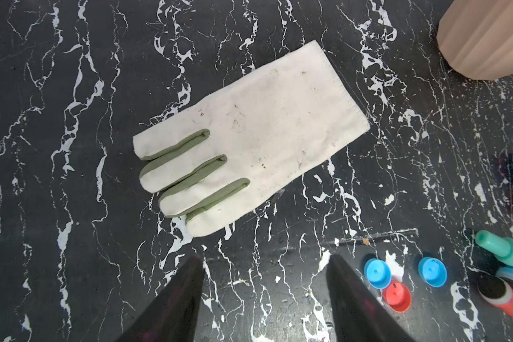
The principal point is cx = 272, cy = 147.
Output the position of the white glove relative to the camera: x, y, z in m, axes x right, y down, z forward.
(-0.001, -0.019, 0.252)

